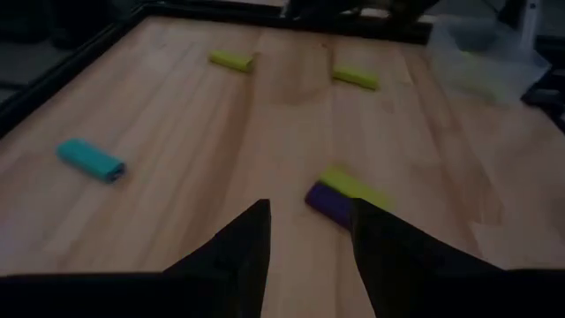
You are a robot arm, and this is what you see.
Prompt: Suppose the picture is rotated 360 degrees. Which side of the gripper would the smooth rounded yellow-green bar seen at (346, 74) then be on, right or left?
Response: right

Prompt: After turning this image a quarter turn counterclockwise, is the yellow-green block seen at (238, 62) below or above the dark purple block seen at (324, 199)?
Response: below

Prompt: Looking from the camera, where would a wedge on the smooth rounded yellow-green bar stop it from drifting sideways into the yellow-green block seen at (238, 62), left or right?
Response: left

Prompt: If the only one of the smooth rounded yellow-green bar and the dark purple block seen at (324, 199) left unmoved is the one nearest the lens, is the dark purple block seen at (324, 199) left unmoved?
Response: yes

